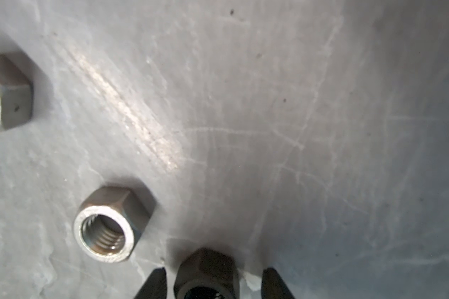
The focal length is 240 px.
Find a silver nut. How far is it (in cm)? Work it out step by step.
Pixel: (111, 200)
Edge pixels: (80, 206), (138, 239)
Span in the image = √((138 − 80)² + (239 − 206)²) = 67 px
Physical span ≈ 2.3 cm
Depth = focal length × physical span / span in the image = 240 × 2.3 / 67 = 8.2 cm
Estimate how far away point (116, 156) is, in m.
0.090
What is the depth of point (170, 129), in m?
0.084
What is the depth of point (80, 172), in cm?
9.4
